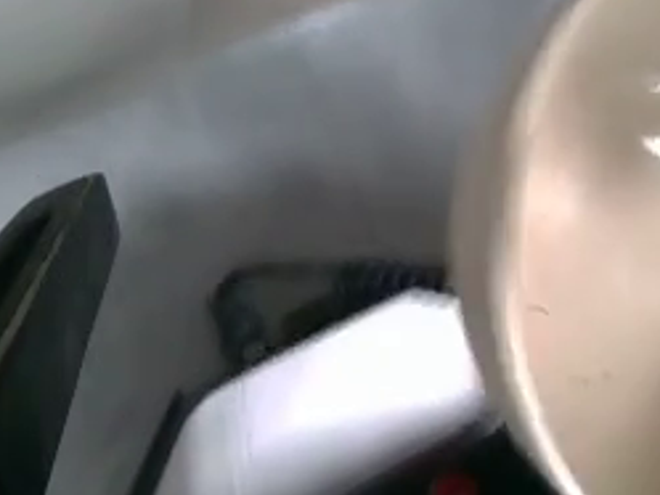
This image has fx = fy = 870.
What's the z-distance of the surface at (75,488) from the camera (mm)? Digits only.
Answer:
689
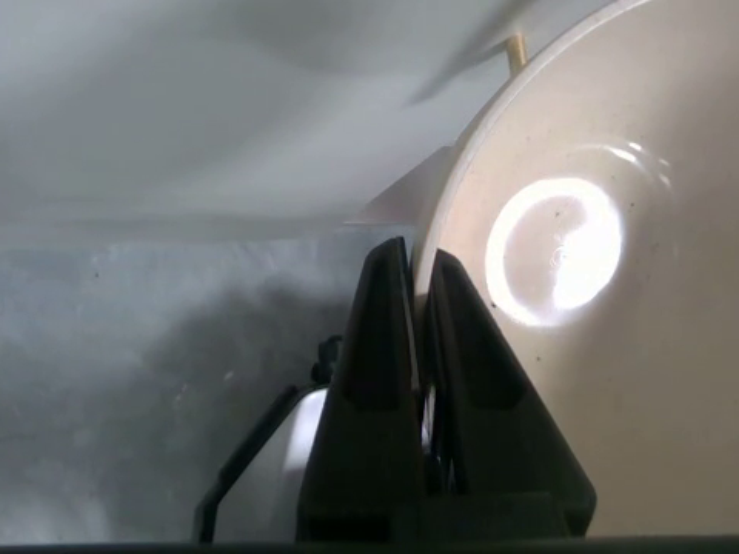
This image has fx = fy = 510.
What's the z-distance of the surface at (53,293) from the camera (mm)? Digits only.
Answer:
656
